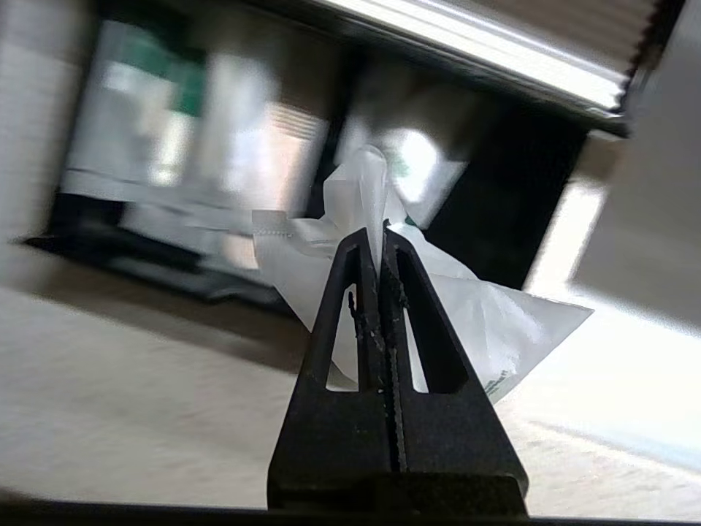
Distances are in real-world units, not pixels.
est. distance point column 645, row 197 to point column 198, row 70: 36.7 cm
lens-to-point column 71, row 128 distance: 23.2 cm
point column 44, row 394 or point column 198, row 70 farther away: point column 44, row 394
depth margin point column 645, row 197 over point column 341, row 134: 17.6 cm
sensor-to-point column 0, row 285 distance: 24.4 cm
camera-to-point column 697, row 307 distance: 42.2 cm
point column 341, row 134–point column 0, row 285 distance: 19.7 cm
